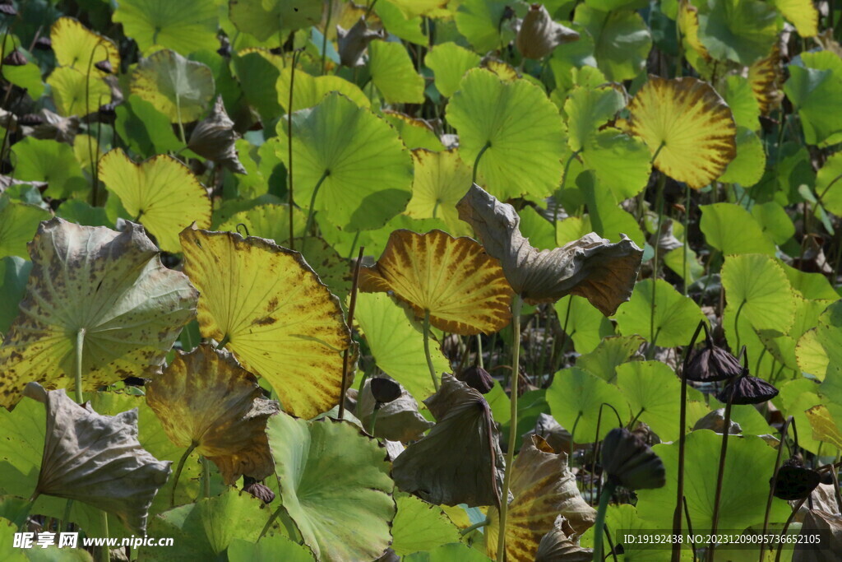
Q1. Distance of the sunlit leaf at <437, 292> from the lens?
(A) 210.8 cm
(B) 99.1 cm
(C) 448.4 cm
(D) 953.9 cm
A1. A

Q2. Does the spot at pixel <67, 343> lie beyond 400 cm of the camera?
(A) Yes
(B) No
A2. B

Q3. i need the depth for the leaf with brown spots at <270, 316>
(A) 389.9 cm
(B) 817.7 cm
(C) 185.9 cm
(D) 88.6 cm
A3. C

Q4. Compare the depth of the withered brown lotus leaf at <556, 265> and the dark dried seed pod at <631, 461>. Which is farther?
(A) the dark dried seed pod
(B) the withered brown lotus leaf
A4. B

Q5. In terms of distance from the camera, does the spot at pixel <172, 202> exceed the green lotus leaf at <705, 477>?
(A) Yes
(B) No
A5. A

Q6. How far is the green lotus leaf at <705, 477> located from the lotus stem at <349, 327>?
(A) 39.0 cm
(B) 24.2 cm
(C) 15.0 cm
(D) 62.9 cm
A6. D

